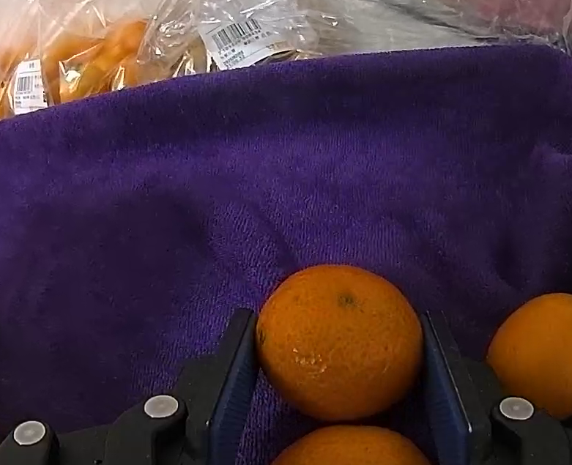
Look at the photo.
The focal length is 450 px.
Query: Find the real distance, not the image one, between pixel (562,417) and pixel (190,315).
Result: Approximately 11.6 cm.
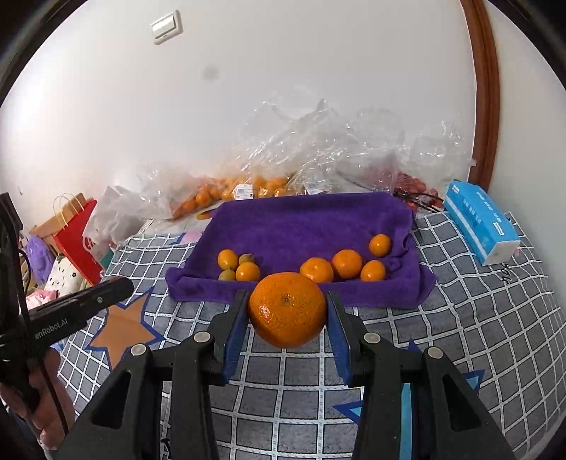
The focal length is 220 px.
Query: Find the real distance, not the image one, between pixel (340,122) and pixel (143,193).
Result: Approximately 42.2 cm.
